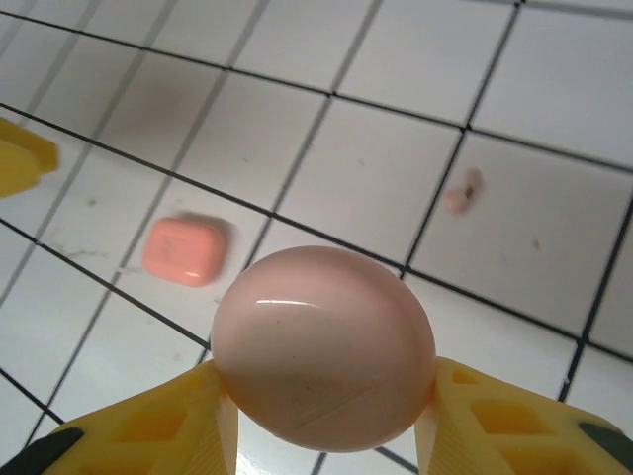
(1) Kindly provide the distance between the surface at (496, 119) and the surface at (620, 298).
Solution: 4.9 inches.
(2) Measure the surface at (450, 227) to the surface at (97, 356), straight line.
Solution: 10.5 inches.
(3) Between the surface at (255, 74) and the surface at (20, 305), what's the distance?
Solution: 10.8 inches.
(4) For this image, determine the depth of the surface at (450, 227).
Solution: 9.4 inches.
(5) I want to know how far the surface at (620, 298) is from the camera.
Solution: 8.0 inches.
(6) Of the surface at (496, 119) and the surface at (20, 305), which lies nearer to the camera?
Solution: The surface at (496, 119).
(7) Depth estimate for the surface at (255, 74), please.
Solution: 12.4 inches.
